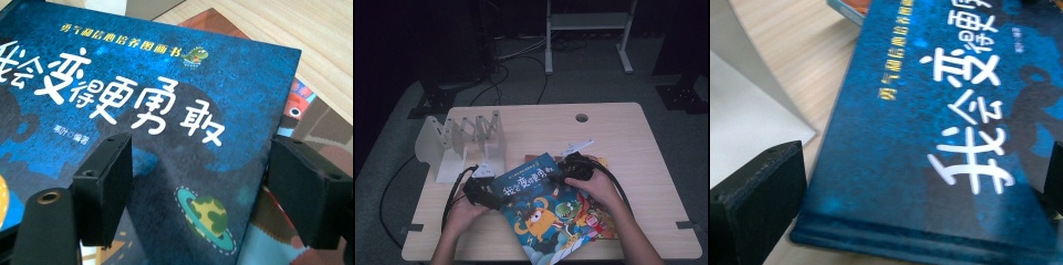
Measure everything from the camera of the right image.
Prompt: How far away does the blue picture book at (958,137) sit from the point where this was shot (inches)? Round it. Digits only.
Response: 4

Prompt: Please compute the straight-line distance between the blue picture book at (958,137) and the point at (850,241). (in inches) Round it. Digits only.
Response: 2

Prompt: Of the two, the point at (850,241) and the point at (944,37), which is closest to the camera?
Response: point at (850,241)

Prompt: Tell me if the point at (867,179) is nearer to the camera than 6 inches. (Y/N)
Response: Y

